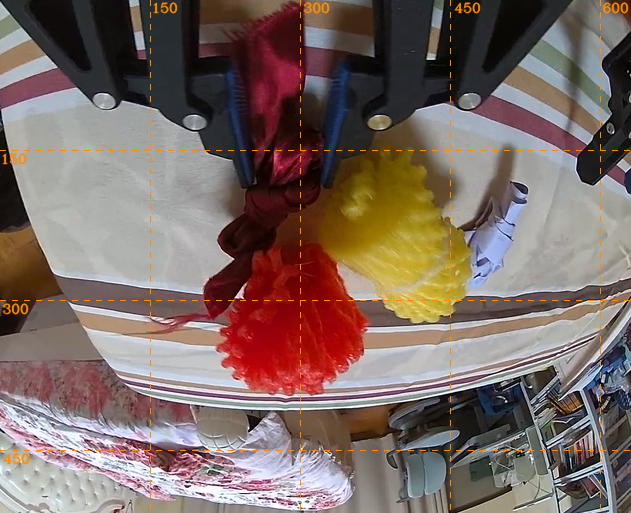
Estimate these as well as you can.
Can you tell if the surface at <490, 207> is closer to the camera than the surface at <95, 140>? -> No.
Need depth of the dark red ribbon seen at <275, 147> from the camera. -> Its depth is about 4.0 in.
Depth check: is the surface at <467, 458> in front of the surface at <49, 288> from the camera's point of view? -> No.
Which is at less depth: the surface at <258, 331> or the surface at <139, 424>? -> Looks like the surface at <258, 331>.
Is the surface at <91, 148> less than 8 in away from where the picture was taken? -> Yes.
